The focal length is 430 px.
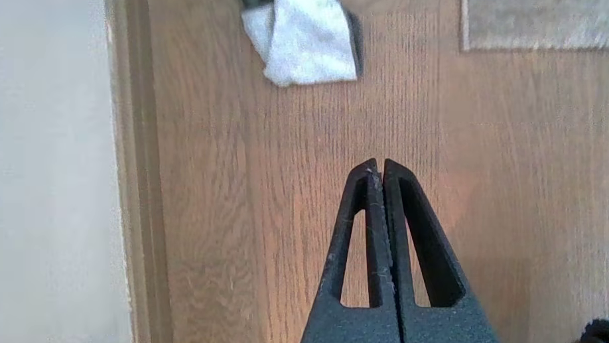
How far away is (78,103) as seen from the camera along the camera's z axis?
0.45 m

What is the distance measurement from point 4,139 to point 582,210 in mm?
629

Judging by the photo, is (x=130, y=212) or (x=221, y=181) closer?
(x=130, y=212)

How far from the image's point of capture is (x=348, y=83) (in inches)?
22.21

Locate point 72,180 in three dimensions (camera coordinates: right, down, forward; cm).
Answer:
(-22.2, 1.0, 43.7)

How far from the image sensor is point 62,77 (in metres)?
0.42

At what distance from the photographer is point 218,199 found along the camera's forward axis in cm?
58.6

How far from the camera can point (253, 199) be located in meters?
0.58

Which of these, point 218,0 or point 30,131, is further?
point 218,0

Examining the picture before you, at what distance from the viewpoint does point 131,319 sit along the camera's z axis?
0.53 meters

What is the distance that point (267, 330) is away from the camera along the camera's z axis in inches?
23.41

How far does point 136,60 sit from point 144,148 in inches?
4.19

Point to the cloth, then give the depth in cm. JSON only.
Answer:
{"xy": [304, 26], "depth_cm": 51.6}

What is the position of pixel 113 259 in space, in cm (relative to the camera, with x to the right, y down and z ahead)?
(-21.6, 10.0, 50.5)

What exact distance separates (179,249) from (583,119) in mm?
559

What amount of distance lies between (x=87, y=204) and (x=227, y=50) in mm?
250

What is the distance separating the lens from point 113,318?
0.50 meters
